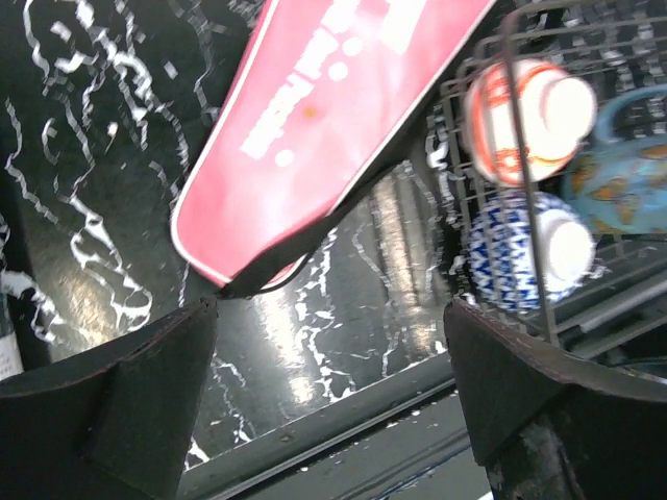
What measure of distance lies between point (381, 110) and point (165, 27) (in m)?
0.169

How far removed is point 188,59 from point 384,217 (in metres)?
0.197

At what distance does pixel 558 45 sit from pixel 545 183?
0.498ft

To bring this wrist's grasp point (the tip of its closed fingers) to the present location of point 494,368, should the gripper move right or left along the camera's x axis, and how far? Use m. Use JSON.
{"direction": "right", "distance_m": 0.043}

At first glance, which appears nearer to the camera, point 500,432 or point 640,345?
point 500,432

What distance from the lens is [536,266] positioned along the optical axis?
0.917 feet

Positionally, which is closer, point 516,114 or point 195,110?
point 516,114

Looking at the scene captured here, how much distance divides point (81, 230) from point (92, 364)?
234 millimetres

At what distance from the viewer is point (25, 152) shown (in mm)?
264

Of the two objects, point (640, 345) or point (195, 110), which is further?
point (640, 345)

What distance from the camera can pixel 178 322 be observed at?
11.4 cm

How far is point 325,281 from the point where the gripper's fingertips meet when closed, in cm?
19.4

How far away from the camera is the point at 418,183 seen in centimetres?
36.9

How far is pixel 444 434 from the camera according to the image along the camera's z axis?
1.289ft

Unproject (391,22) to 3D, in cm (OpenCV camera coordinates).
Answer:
(4.4, -18.0, 31.3)

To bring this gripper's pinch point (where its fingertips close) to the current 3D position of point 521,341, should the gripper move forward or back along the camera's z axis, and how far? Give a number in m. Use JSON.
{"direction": "back", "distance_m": 0.048}

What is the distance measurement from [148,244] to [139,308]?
47 mm

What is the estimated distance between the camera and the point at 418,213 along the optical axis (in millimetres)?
371

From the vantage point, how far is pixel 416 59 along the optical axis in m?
0.329

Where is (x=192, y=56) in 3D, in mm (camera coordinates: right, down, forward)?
(-105, -145, 297)

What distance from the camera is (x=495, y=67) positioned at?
13.68 inches

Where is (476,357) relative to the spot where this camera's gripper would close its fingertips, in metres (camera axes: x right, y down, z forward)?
(0.043, 0.011, -0.033)

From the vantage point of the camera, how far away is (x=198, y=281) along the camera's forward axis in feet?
1.006

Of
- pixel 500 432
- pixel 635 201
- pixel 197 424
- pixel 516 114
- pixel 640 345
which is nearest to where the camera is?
pixel 500 432

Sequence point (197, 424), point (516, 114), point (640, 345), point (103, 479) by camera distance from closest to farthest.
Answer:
point (103, 479) < point (516, 114) < point (197, 424) < point (640, 345)

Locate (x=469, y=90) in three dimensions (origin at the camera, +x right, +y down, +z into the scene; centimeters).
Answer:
(11.9, -14.5, 35.7)

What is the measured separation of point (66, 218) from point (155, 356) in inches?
9.04
